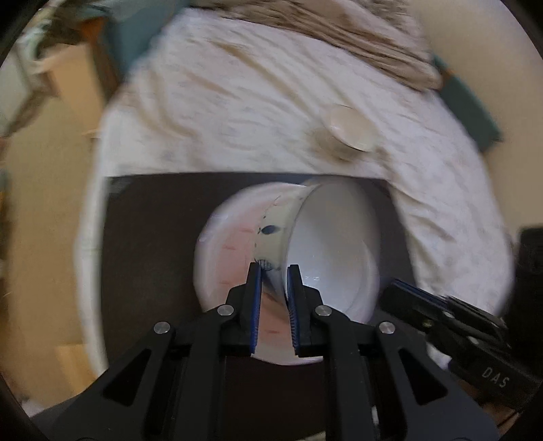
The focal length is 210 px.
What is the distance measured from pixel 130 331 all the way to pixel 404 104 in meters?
0.883

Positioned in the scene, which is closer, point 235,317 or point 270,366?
point 235,317

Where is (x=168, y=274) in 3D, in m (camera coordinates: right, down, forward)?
(-0.120, 0.065, 0.213)

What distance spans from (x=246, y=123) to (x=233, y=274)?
0.251 meters

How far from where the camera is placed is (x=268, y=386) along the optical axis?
0.622 feet

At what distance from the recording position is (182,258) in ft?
0.739

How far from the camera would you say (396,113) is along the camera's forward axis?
18.78 inches

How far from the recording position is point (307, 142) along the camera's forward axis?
1.141ft

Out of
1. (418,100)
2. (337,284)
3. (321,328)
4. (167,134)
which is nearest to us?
(321,328)

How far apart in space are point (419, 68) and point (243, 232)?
1027 mm

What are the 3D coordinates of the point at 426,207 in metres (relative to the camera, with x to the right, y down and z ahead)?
(0.311, -0.021, 0.339)

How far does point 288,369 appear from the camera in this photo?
203mm

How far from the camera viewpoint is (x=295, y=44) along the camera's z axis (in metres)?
0.538

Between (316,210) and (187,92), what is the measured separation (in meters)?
0.351

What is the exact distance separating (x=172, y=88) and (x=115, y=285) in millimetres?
357

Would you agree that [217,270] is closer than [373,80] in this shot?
Yes

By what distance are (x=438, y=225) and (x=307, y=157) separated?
302 millimetres

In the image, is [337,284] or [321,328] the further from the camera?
[337,284]

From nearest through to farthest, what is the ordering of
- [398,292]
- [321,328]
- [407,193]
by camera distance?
[321,328] < [398,292] < [407,193]

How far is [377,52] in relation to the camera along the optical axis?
0.605 m

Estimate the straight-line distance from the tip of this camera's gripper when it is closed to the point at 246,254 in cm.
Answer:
9.9

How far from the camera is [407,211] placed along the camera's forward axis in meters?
0.343

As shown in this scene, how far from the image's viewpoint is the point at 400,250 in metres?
0.309

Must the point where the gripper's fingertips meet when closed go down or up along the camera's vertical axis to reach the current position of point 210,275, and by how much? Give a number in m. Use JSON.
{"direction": "down", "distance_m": 0.020}

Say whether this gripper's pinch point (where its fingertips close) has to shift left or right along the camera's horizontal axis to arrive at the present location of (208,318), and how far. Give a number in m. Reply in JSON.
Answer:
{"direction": "left", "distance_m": 0.023}

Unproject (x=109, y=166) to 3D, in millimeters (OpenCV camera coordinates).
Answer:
(-244, -78, 234)

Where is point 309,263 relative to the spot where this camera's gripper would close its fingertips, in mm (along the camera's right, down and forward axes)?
(26, -3, 12)
